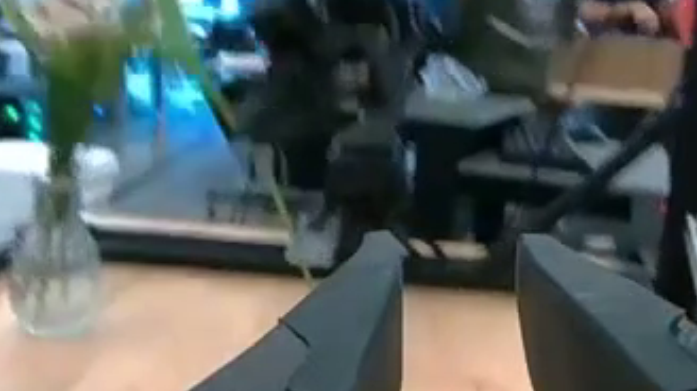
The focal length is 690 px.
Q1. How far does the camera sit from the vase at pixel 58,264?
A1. approximately 56 centimeters

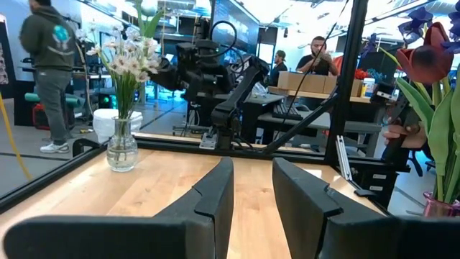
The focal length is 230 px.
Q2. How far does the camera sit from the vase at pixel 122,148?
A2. approximately 57 centimeters

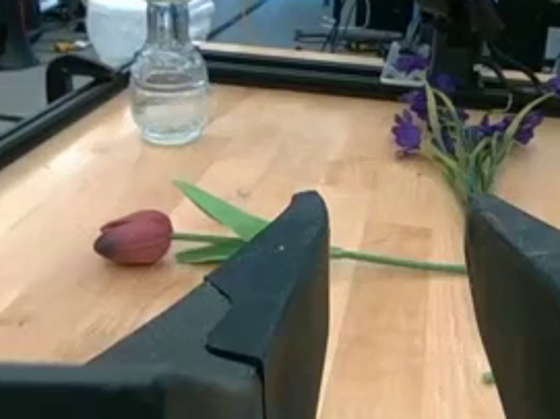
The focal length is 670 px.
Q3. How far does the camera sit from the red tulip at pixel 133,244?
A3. approximately 41 centimeters

